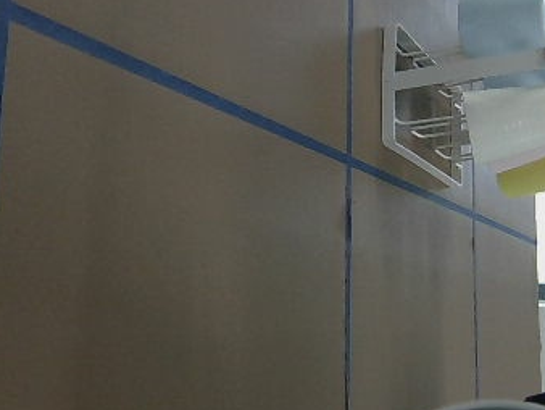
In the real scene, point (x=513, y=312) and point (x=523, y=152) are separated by 0.528 m, point to point.
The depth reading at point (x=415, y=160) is 0.831 m.
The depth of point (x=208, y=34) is 0.513 m.
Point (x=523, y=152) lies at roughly 0.738 m from the camera.
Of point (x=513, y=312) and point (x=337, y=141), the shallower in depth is point (x=337, y=141).
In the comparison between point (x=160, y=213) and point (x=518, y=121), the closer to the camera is point (x=160, y=213).
